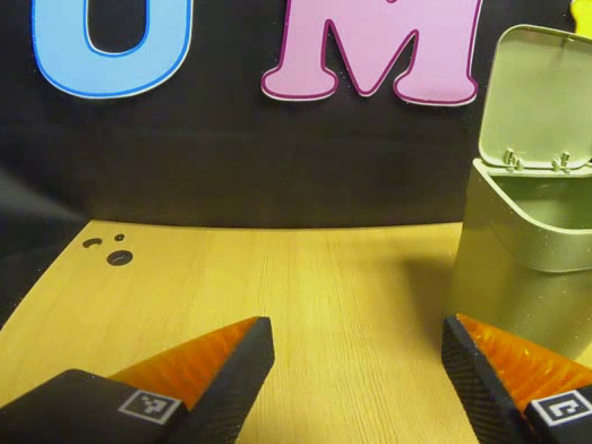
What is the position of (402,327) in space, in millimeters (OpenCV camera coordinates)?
(148, 180, 495)

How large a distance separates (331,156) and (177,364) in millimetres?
526

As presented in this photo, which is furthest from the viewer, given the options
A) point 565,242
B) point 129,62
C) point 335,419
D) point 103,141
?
point 103,141

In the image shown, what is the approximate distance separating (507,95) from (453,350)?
1.189 ft

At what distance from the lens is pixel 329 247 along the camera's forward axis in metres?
0.694

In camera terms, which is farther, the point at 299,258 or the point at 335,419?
the point at 299,258

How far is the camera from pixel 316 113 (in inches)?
21.27

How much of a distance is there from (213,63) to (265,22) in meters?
0.104

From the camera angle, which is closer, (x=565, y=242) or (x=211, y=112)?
(x=565, y=242)

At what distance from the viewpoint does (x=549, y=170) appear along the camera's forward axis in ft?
1.282

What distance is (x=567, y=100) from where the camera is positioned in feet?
1.107

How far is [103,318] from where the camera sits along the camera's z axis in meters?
0.506

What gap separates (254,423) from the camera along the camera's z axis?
1.194ft

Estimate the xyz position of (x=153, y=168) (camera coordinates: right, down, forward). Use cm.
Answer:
(-26.0, -10.0, 61.3)

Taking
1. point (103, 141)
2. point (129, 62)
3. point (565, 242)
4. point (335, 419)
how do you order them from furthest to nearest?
point (103, 141), point (129, 62), point (335, 419), point (565, 242)

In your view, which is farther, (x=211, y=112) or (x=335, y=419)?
(x=211, y=112)

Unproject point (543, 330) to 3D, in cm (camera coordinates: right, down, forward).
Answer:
(25.1, 14.4, 30.4)

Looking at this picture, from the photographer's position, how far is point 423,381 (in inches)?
15.84

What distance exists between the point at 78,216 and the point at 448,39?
823 millimetres

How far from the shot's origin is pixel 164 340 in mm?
482

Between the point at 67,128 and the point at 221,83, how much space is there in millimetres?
308

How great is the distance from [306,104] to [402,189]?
254 mm

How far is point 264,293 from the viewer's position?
0.581m
